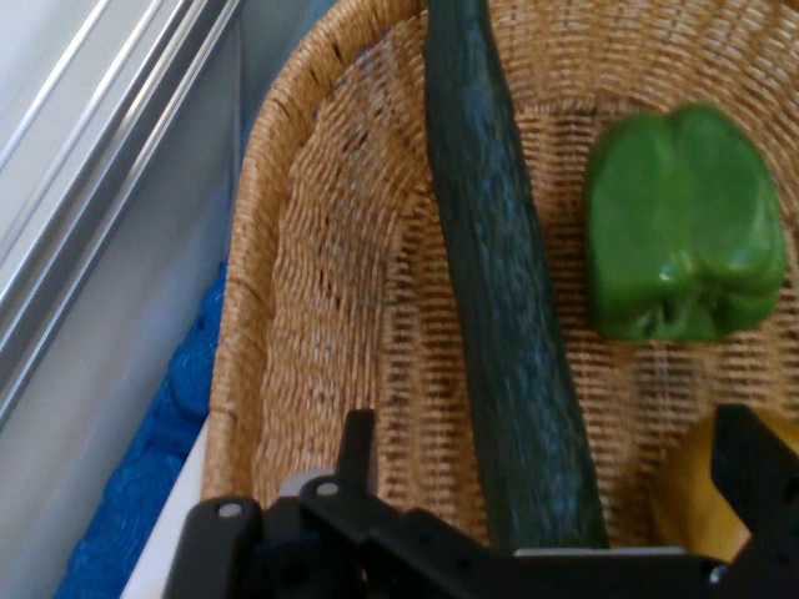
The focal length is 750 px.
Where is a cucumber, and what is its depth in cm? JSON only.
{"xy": [506, 298], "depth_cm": 25.4}
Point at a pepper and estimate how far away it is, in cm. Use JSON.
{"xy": [683, 226], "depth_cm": 25.1}
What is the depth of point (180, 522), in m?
0.30
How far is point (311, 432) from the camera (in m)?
0.28
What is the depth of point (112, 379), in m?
0.55
